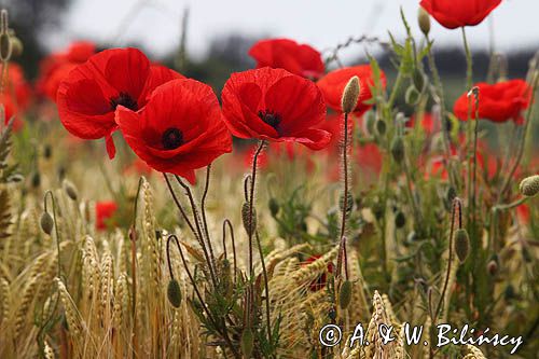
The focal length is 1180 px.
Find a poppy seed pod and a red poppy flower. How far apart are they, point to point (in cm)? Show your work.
Poppy seed pod: pixel (350, 95), depth ~ 68.0 cm
Red poppy flower: pixel (107, 92), depth ~ 70.0 cm
Gap across the image ~ 14.3 cm
Depth gap = 70.0 - 68.0 = 2.0 cm
Straight-line distance = sqrt(gap across the image**2 + depth gap**2) = sqrt(14.3**2 + 2.0**2) = 14.4 cm
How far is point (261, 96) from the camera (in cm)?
68.1
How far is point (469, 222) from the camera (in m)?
0.873
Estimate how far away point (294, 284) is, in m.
0.793
